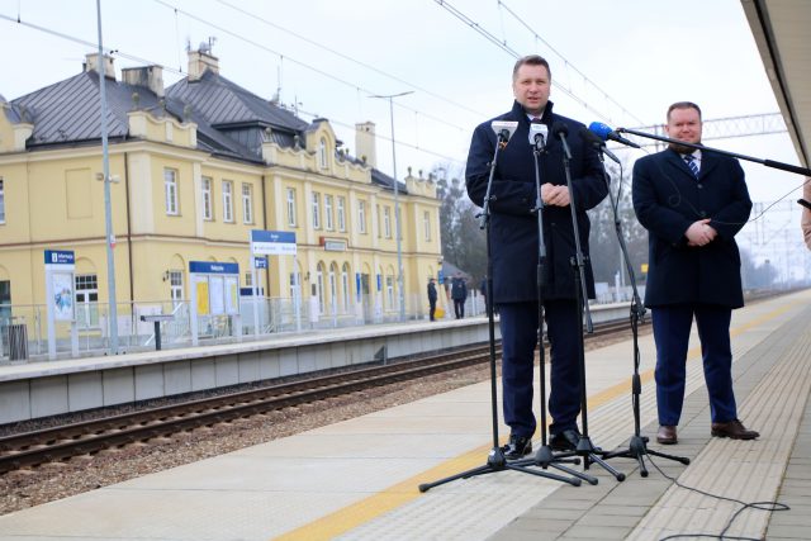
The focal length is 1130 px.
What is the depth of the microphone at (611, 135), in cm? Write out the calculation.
Edge pixels: (590, 122), (639, 148)
Physical size across the view ≈ 28.6 cm
Apparent size = √((639 - 590)² + (148 - 122)²) = 55 px
Depth = focal length · physical size / apparent size = 1130 · 28.6 / 55 = 587.6 cm
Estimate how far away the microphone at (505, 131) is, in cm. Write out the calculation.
Edge pixels: (491, 126), (518, 126)
Physical size across the view ≈ 14.2 cm
Apparent size = 518 - 491 = 27 px
Depth = focal length · physical size / apparent size = 1130 · 14.2 / 27 = 594.3 cm
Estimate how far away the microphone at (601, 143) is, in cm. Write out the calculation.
Edge pixels: (585, 127), (619, 164)
Physical size across the view ≈ 26.7 cm
Apparent size = √((619 - 585)² + (164 - 127)²) = 50 px
Depth = focal length · physical size / apparent size = 1130 · 26.7 / 50 = 603.4 cm
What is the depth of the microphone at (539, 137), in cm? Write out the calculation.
Edge pixels: (538, 122), (538, 149)
Physical size across the view ≈ 13.8 cm
Apparent size = 149 - 122 = 27 px
Depth = focal length · physical size / apparent size = 1130 · 13.8 / 27 = 577.6 cm
